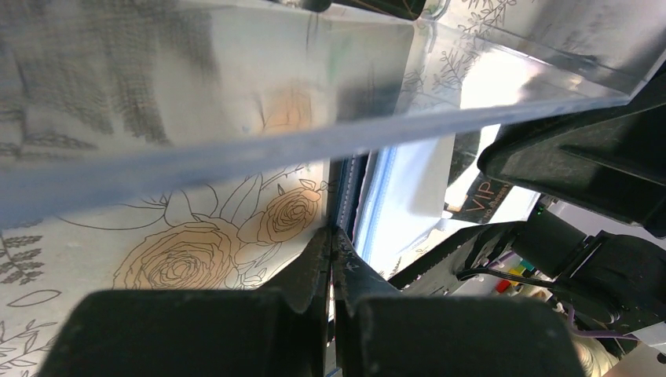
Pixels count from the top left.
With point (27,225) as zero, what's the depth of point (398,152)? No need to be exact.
Just about 7 cm.
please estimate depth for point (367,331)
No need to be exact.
3 cm from the camera.
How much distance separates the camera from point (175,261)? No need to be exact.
About 11 cm.
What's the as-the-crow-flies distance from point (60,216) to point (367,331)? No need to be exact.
Best guess: 8 cm.
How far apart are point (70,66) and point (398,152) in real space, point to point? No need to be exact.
Somewhere around 11 cm.
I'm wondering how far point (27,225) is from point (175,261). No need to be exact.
roughly 4 cm
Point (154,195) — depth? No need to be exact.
I'd estimate 9 cm.
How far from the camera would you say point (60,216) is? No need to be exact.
8 cm.
